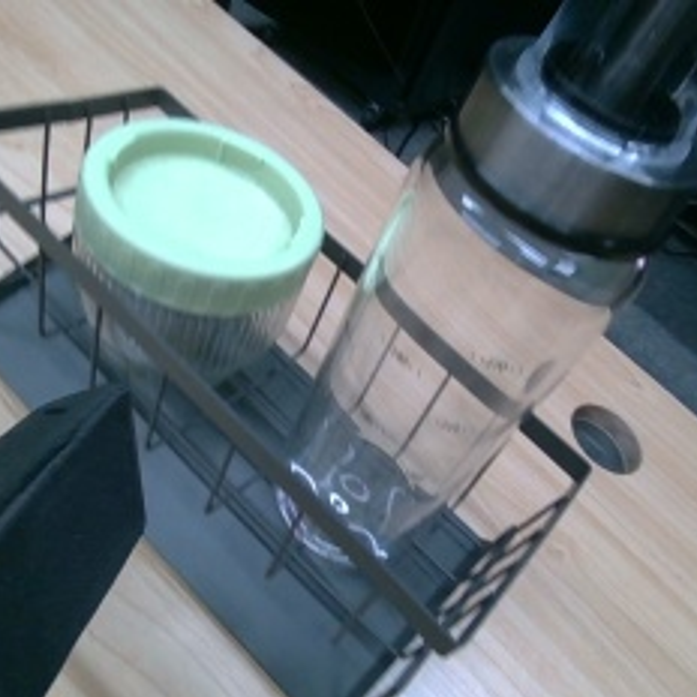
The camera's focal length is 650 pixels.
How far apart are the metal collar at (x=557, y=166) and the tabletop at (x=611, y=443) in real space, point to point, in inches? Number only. 12.2
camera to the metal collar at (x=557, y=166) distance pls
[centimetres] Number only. 11.5
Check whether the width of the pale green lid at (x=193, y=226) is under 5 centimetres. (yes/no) No
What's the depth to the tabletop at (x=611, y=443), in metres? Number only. 0.392
